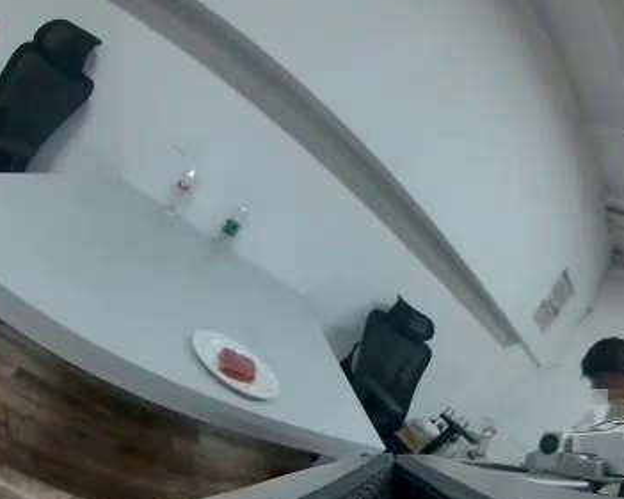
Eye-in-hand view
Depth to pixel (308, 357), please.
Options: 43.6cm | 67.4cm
67.4cm
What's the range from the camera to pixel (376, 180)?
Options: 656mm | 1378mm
1378mm
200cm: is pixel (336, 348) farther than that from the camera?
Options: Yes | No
No
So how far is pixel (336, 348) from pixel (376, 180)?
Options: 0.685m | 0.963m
0.963m
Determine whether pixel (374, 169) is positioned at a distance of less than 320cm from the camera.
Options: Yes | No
Yes
